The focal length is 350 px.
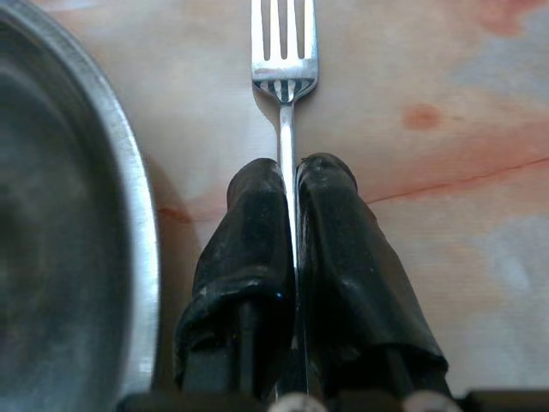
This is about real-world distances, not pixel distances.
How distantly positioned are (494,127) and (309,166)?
0.065 m

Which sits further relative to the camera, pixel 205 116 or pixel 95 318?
pixel 205 116

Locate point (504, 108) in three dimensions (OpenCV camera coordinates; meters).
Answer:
(0.078, -0.030, 0.114)

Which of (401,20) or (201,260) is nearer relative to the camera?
(201,260)

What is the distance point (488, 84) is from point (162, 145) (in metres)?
0.112

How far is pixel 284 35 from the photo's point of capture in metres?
0.117

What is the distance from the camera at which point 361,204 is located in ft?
0.252

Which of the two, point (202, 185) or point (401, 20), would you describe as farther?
point (401, 20)

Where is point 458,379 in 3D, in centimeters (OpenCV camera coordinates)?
(4.7, 4.6, 8.5)

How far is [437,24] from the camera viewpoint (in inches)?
4.99

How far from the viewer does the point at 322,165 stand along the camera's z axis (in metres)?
0.095

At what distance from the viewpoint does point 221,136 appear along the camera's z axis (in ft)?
0.360

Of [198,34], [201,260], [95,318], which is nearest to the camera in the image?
[201,260]

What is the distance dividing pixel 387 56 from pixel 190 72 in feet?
0.228

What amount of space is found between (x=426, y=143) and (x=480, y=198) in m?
0.023

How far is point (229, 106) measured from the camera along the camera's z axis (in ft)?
0.372

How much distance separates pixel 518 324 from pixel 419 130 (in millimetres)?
62

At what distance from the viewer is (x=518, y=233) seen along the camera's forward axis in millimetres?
99

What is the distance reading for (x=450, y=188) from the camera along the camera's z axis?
4.07 inches

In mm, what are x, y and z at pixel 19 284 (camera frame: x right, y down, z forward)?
(-68, 23, 92)

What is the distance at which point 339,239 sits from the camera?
6.2 cm

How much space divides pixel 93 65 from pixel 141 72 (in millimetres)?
31

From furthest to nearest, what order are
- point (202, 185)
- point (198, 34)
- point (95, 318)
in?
point (198, 34)
point (202, 185)
point (95, 318)
